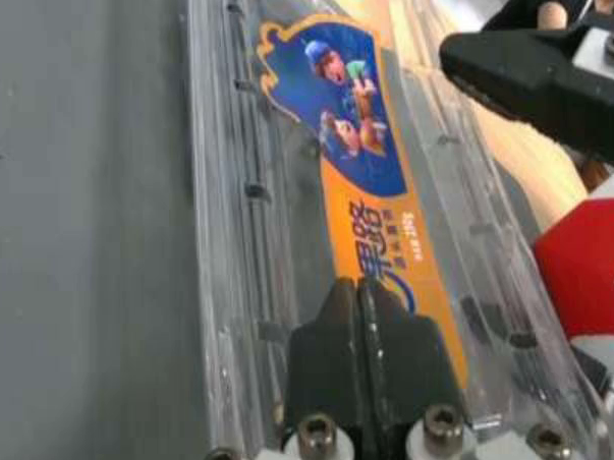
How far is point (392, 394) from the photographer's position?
10.5cm

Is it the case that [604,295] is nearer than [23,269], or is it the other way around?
[23,269]

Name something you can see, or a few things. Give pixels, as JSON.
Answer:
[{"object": "lid", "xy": [356, 195]}]

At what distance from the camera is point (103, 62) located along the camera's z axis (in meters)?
0.171

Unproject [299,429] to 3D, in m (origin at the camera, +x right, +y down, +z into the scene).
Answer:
(-0.001, 0.029, 0.095)

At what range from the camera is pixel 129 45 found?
186 millimetres

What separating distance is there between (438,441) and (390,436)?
0.42 inches

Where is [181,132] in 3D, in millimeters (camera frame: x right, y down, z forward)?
(-45, -26, 181)

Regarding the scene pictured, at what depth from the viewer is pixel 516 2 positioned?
1849 millimetres

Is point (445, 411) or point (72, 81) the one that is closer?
point (445, 411)

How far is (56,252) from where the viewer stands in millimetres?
125

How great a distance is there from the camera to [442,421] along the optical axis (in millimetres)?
96

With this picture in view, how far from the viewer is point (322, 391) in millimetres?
108

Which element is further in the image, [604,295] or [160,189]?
[604,295]

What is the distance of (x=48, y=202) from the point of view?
0.131 metres

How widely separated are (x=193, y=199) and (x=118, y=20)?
6.3 cm

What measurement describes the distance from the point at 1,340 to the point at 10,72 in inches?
2.60
